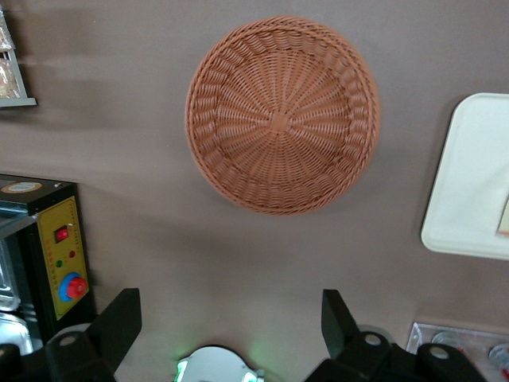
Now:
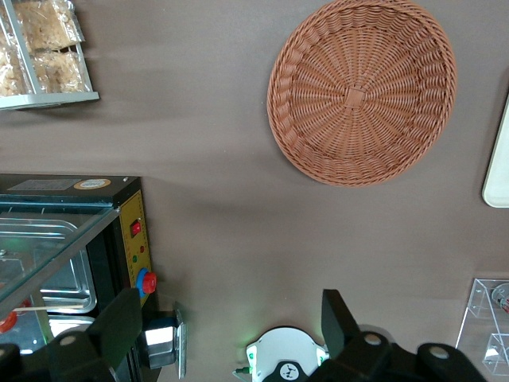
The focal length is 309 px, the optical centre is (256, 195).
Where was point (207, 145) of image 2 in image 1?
[138, 158]
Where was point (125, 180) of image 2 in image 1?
[56, 186]
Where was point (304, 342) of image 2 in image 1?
[232, 365]
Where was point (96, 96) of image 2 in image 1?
[33, 102]
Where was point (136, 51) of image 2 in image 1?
[70, 61]
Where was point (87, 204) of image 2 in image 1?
[4, 208]
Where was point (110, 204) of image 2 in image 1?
[26, 211]
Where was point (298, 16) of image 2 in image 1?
[224, 35]
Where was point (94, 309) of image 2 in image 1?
[18, 308]
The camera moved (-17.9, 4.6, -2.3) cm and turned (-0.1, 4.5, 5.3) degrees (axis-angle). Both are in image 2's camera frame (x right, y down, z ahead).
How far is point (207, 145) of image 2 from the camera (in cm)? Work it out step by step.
In image 1: (138, 158)
Lens distortion: small
With the camera's turn undone = (138, 158) rotated by (0.1, -4.5, -5.3) degrees = (106, 169)
Shift in x = 106 − 207 = -101 px
Pixels from centre = 106 − 256 = -150 px
Depth = (focal length × move right − pixels from centre × move ahead) ÷ shift = (309 × (-17.9) − (-150) × (-2.3)) ÷ (-101) = (-5531.1 − 345) ÷ (-101) = -5876.1 ÷ (-101) = 58.2 cm
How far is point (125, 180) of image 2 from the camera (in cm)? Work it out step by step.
In image 1: (56, 186)
Lens distortion: small
With the camera's turn undone = (56, 186) rotated by (0.1, -4.5, -5.3) degrees = (20, 206)
Shift in x = 20 − 125 = -105 px
Pixels from centre = 20 − 256 = -236 px
Depth = (focal length × move right − pixels from centre × move ahead) ÷ shift = (309 × (-17.9) − (-236) × (-2.3)) ÷ (-105) = (-5531.1 − 542.8) ÷ (-105) = -6073.9 ÷ (-105) = 57.8 cm
